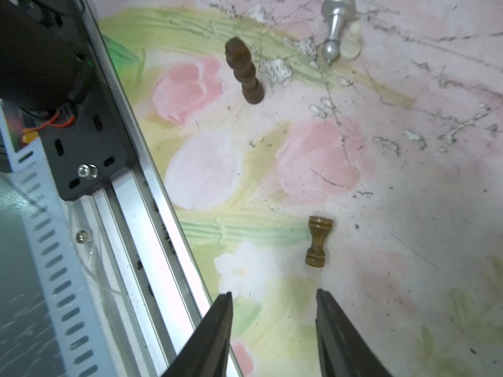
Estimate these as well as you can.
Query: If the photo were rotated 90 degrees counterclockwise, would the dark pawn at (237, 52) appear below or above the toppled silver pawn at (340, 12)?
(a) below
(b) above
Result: a
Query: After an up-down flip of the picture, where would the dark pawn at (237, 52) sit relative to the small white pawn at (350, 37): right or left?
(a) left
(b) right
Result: a
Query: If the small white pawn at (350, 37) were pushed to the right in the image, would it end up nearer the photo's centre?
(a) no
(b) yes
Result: a
